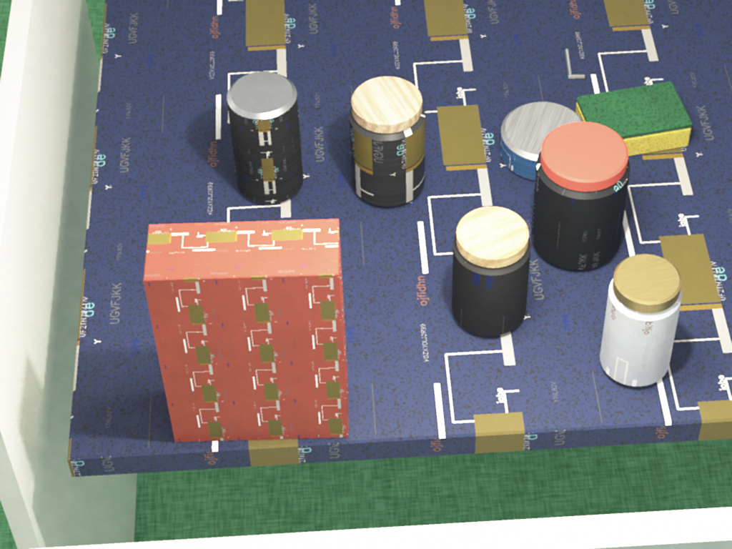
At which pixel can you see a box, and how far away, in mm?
(249, 328), 1289 mm

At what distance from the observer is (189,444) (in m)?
1.403

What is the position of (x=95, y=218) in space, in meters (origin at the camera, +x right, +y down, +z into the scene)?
(-0.265, -0.055, 1.584)

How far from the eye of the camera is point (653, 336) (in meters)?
1.373

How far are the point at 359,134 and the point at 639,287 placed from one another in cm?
32.0

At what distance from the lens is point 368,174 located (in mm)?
1550

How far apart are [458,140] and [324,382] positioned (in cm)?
39.6

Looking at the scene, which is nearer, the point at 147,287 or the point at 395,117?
the point at 147,287

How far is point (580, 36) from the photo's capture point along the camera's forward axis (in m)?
1.742

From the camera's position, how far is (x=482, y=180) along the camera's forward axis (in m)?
1.604

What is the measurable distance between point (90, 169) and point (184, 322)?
2.251 feet

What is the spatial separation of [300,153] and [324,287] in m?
0.344

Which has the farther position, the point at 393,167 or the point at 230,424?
the point at 393,167

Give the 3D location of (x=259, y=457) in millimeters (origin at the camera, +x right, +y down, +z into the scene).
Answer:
(-93, 159, 1410)

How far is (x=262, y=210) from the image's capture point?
62.39 inches

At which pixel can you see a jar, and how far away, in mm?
(580, 195), 1444 mm

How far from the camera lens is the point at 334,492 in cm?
215.8

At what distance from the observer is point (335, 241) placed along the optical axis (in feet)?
4.146

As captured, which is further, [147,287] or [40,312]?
[40,312]
